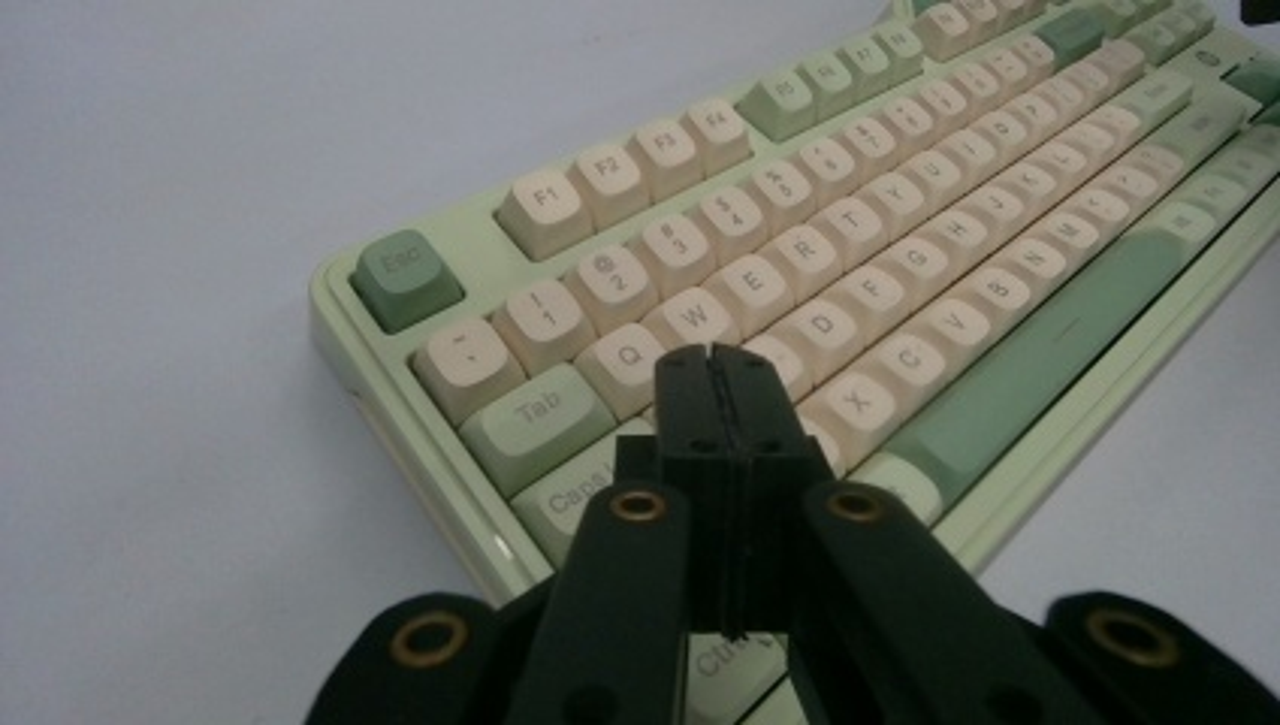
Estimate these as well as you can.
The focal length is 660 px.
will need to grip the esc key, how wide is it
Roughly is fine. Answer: Roughly 2 cm
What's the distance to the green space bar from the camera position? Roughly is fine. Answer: Roughly 16 cm
